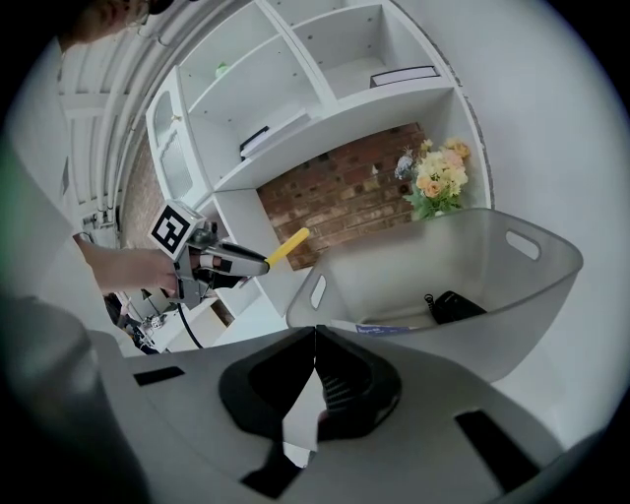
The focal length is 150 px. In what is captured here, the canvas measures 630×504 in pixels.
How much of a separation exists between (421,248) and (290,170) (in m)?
0.581

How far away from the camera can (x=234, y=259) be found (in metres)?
0.210

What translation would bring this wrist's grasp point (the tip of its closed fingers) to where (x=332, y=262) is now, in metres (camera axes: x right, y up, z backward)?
(0.044, 0.034, -0.225)

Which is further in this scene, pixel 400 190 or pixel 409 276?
pixel 400 190

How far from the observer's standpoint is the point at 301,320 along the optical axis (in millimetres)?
184

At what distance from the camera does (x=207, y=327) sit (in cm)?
96.8

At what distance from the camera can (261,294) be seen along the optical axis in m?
0.760

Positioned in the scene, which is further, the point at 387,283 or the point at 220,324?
the point at 220,324

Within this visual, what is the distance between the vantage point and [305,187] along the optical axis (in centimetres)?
61.4

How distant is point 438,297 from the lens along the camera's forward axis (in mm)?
287

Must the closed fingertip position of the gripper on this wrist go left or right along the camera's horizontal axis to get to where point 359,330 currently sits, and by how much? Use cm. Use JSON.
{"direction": "right", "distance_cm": 8.6}

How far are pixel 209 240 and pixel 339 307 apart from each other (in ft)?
0.923

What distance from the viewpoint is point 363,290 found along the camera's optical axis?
1.192ft

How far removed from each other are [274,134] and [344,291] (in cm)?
39.5

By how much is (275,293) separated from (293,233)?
0.309 m

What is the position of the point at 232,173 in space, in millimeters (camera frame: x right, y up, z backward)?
(-229, 222, -353)

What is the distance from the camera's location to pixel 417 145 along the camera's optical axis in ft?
1.407

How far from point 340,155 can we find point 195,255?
58.8cm

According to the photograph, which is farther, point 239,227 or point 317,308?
point 239,227

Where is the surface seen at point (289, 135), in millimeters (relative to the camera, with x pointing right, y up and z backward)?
(-58, 268, -282)

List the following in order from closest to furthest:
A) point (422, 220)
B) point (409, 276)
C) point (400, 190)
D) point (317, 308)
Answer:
point (317, 308) → point (422, 220) → point (409, 276) → point (400, 190)

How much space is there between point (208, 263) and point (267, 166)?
357mm

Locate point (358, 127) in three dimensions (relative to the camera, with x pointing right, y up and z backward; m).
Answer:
(0.121, 0.357, -0.338)

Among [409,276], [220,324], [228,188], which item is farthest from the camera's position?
[220,324]

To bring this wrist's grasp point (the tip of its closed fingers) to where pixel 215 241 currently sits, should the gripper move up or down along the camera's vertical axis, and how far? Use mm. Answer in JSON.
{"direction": "up", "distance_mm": 74}

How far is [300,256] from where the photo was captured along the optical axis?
0.767 meters

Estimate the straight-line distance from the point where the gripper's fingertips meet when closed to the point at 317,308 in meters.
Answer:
0.131
